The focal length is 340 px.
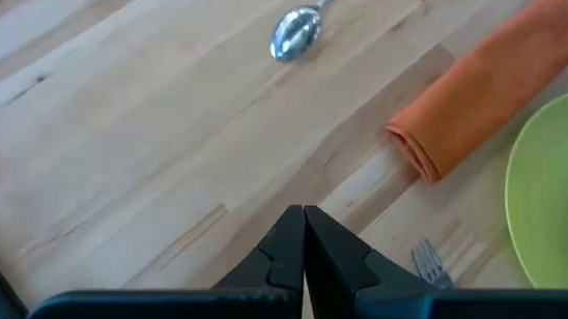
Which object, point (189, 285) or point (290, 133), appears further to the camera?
point (290, 133)

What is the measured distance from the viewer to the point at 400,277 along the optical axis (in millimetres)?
62

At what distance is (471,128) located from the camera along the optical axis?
1.040 feet

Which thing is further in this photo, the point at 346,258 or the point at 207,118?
the point at 207,118

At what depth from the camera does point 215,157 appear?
1.009 feet

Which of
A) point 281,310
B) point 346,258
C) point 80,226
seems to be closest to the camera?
point 281,310

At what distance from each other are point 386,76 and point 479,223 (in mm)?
170

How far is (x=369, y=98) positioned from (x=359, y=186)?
0.293 feet

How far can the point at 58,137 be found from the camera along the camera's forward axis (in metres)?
0.295

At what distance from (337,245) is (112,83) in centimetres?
30.5

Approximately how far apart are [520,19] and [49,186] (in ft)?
1.597

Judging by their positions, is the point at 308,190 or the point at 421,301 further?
the point at 308,190

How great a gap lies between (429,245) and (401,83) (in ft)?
0.531

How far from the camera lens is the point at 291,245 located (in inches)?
2.95

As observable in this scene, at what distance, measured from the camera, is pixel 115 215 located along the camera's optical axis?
28.8 centimetres

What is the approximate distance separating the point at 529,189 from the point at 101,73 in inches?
16.84

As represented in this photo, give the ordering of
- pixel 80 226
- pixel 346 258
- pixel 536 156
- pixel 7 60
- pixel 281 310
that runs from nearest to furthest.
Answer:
1. pixel 281 310
2. pixel 346 258
3. pixel 80 226
4. pixel 7 60
5. pixel 536 156

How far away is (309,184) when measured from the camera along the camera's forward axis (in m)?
0.312

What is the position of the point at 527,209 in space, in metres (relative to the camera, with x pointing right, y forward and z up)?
(0.235, 0.324, -0.049)

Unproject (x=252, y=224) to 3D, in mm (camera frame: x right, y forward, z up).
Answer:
(-28, 299, -58)

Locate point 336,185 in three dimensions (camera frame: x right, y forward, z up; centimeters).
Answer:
(4.9, 31.5, -2.5)

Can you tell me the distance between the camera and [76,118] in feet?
0.985

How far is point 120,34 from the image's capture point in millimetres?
320
